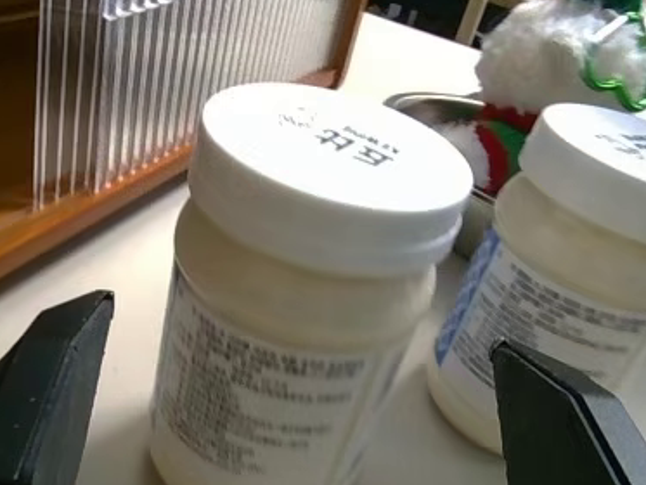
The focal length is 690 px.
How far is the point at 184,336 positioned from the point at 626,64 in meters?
0.230

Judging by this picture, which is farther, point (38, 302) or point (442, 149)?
point (38, 302)

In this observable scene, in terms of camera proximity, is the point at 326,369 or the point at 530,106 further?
the point at 530,106

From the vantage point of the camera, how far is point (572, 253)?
0.595ft

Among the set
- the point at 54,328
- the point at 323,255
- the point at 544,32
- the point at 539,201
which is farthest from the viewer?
the point at 544,32

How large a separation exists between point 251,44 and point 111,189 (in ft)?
0.322

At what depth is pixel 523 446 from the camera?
0.333 feet

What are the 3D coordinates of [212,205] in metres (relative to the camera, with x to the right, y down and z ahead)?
(-0.022, -0.007, 0.133)

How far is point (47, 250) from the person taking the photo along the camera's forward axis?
0.241 metres

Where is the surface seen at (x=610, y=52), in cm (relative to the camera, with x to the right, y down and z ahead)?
(11.5, -7.6, 28.9)

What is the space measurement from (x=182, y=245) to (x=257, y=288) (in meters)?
0.021

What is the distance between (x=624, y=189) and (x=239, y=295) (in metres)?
0.099

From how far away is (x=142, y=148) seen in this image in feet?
0.870

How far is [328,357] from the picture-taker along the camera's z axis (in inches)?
5.48

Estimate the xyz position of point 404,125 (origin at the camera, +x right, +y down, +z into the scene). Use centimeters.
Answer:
(1.8, -2.7, 16.2)

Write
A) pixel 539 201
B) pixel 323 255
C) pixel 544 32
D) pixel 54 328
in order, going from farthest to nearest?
pixel 544 32 > pixel 539 201 > pixel 323 255 > pixel 54 328

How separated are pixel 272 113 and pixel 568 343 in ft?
0.339

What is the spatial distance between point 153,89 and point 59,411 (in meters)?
0.194

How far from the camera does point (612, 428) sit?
85 millimetres

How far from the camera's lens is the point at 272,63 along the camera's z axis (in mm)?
336

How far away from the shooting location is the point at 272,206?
125mm

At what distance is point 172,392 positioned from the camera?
0.154 metres

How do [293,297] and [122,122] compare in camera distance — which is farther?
[122,122]
